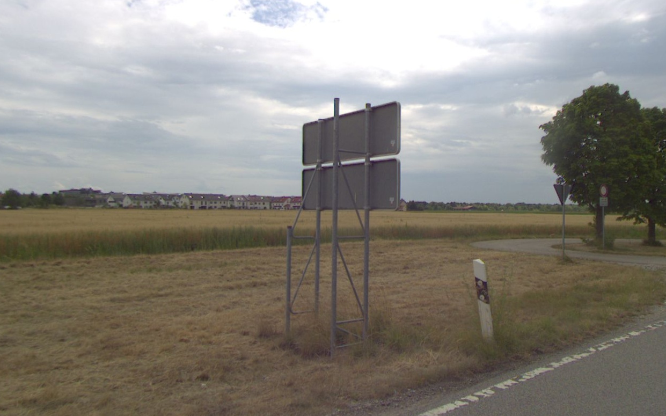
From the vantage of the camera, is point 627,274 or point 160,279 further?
point 627,274

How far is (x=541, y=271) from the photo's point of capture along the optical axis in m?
14.5

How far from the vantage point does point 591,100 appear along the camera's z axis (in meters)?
28.0

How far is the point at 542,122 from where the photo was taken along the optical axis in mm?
28660

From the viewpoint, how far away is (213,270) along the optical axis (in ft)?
45.0

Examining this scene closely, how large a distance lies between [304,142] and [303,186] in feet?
2.05

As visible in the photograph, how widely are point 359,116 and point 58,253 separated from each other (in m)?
14.4

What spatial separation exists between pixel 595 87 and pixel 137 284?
25.5 m

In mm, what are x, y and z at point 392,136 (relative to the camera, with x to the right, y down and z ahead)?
(709, -826, 6370)

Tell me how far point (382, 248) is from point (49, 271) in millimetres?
11494

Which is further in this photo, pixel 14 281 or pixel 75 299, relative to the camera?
pixel 14 281

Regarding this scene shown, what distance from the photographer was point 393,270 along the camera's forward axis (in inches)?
589

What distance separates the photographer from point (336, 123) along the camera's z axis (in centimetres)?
671

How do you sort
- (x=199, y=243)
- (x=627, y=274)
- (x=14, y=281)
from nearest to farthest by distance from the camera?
(x=14, y=281) → (x=627, y=274) → (x=199, y=243)

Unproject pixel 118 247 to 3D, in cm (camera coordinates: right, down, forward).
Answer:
(-765, 135, 1922)

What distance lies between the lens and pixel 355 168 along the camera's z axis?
22.9ft

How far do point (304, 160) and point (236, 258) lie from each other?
34.4 ft

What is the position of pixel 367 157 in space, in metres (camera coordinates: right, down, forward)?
(0.43, -0.61, 6.56)

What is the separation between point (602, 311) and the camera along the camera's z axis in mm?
7916

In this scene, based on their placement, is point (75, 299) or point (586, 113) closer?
point (75, 299)

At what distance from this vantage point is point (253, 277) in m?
12.9

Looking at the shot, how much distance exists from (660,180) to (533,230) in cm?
1227

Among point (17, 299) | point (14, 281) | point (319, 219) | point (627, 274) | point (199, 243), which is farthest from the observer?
point (199, 243)
